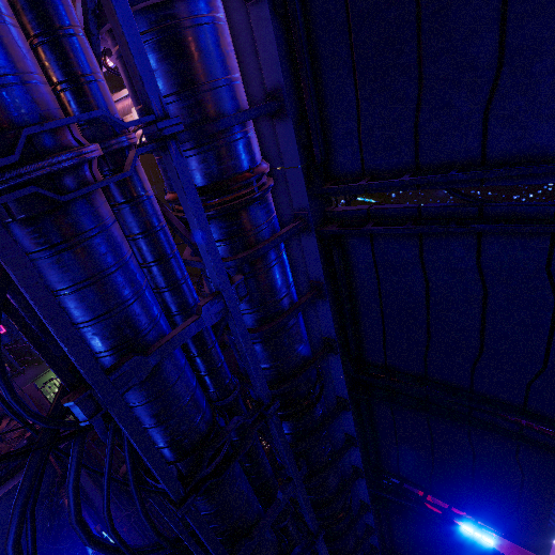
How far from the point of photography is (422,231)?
5.48 meters

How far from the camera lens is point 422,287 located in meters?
6.35

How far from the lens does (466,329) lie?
6.24 metres

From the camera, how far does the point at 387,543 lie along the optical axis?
12.0 meters

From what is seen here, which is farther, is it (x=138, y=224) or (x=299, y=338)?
(x=299, y=338)

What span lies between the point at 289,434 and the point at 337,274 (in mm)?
4088

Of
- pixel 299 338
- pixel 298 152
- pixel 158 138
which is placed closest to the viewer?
pixel 158 138

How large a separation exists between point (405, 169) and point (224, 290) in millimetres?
3362

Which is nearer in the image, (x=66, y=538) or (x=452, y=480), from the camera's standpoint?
(x=452, y=480)

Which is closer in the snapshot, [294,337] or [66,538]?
[294,337]

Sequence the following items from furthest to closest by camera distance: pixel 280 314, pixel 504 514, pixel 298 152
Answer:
pixel 504 514 > pixel 280 314 > pixel 298 152

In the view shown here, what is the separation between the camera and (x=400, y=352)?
744 centimetres

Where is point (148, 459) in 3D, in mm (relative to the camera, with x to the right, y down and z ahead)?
(-1816, 2551, 4522)

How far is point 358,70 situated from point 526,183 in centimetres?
275

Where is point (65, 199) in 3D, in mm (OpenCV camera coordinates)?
(-2189, -796, 3474)

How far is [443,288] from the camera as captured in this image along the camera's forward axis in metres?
6.12

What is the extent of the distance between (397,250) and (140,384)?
15.8ft

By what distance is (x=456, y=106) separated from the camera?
4766 mm

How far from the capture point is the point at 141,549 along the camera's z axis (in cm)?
610

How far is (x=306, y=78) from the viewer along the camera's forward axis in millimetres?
5433

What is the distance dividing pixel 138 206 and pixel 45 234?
1.62 metres

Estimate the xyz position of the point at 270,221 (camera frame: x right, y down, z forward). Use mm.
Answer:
(-148, -952, 6076)

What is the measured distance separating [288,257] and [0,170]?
5158 mm
